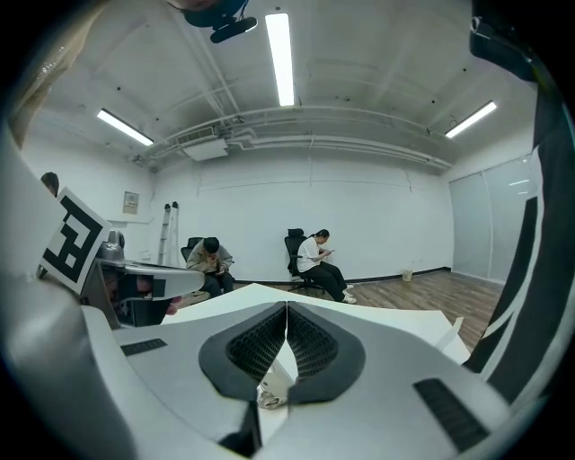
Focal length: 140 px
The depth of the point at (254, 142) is 214.1 centimeters.
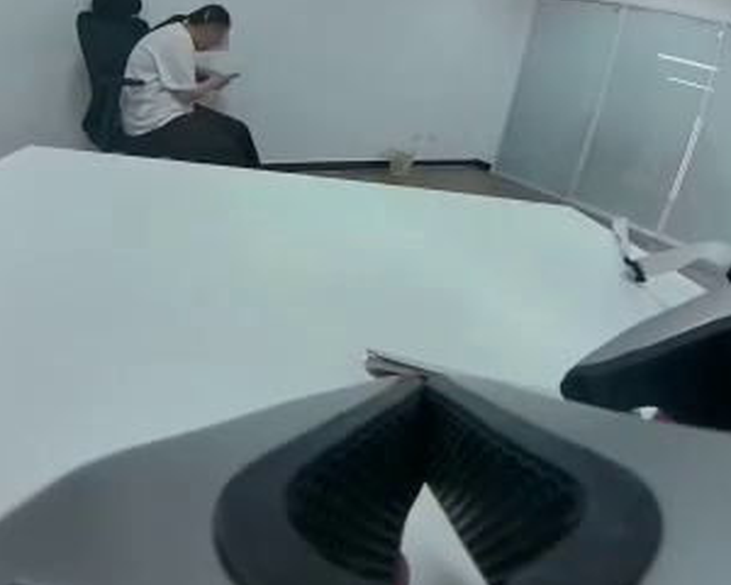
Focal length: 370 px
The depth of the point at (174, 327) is 23.5 centimeters.
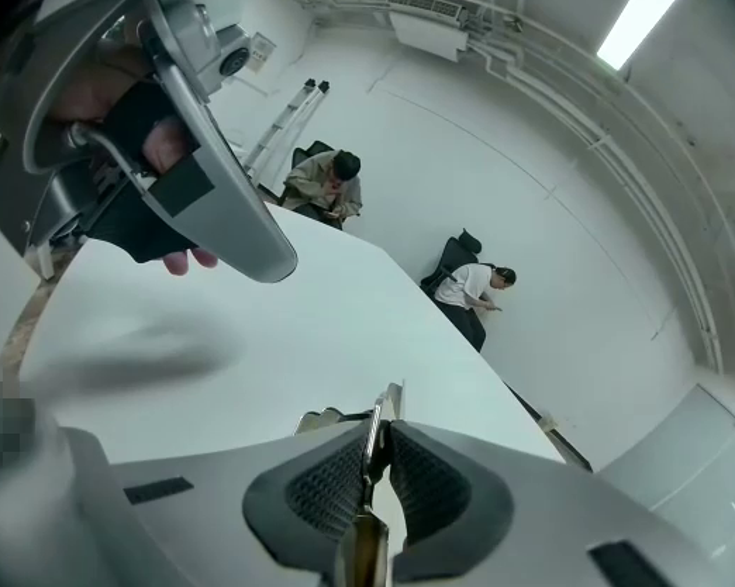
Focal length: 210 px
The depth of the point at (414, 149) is 219.1 centimeters.
